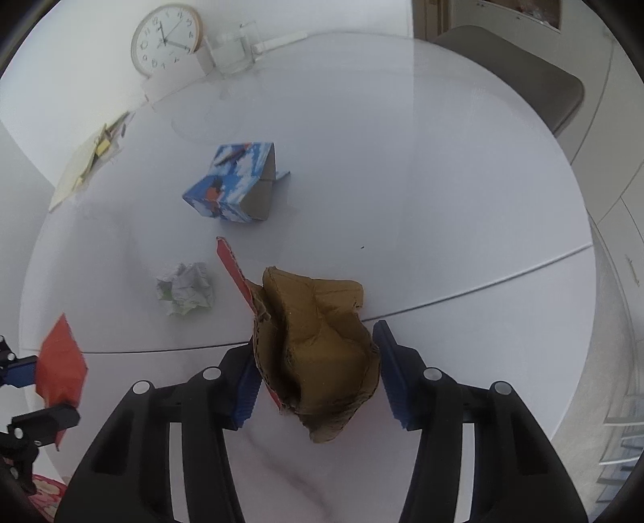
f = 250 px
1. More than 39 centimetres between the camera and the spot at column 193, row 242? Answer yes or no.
no
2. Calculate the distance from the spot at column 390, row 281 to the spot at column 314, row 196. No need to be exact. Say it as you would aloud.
nine centimetres
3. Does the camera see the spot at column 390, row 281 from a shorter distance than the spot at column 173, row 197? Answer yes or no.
yes
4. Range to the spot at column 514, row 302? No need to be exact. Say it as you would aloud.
twelve centimetres
